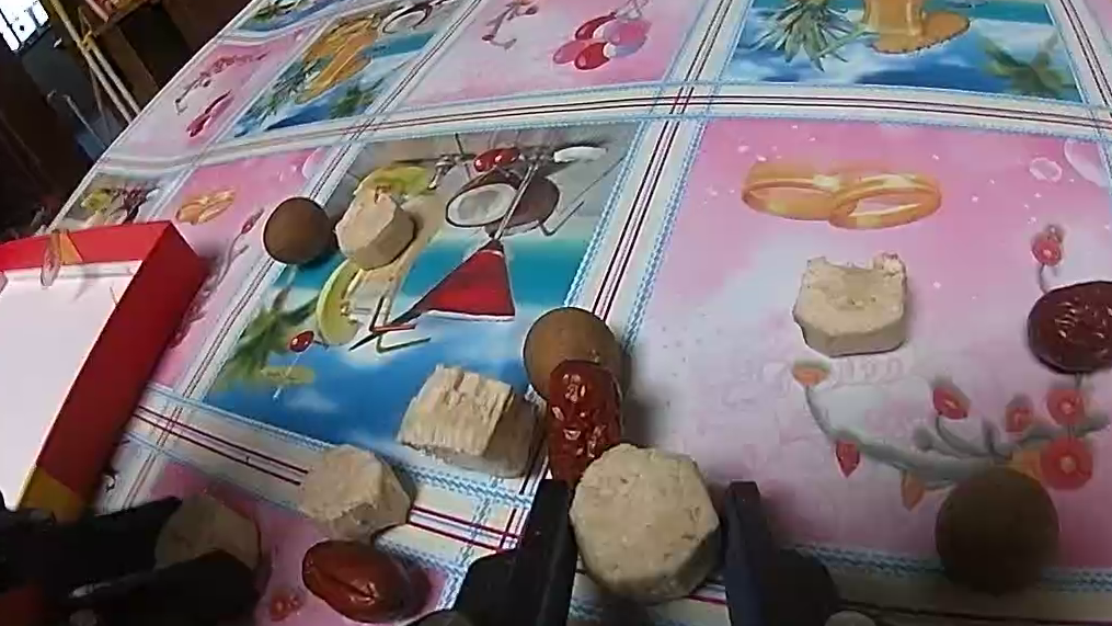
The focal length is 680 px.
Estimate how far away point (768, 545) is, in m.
0.098
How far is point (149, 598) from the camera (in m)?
0.108
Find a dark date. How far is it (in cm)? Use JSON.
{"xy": [1088, 322], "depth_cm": 11.7}
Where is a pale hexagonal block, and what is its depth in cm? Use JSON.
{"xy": [643, 533], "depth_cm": 10.4}
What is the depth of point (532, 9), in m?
0.295
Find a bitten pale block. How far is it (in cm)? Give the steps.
Pixel: (850, 304)
Edges: (792, 310), (910, 302)
Size in the image = sqrt((910 - 792)^2 + (310 - 302)^2) = 118 px
Actual size: about 2.5 cm
Distance = focal length * actual size / size in the image = 680 * 2.5 / 118 = 14.4 cm
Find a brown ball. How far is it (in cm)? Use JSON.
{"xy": [996, 526], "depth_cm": 9.7}
